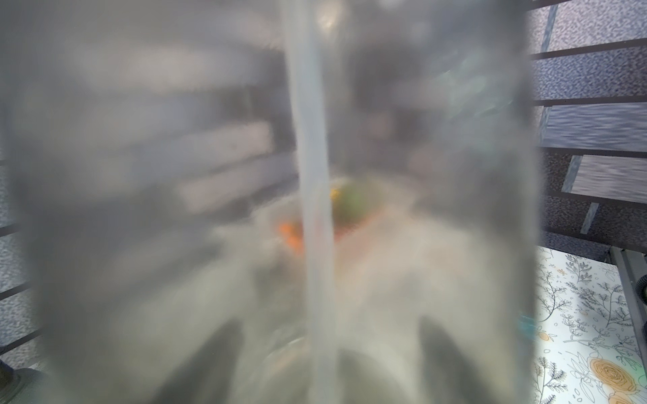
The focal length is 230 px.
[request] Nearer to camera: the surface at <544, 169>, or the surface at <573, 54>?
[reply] The surface at <573, 54>
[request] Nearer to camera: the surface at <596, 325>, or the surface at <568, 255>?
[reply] The surface at <596, 325>
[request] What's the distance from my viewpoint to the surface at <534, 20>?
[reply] 17.7 inches
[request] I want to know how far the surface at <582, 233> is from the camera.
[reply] 20.0 inches
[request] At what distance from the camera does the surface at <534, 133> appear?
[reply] 19.9 inches
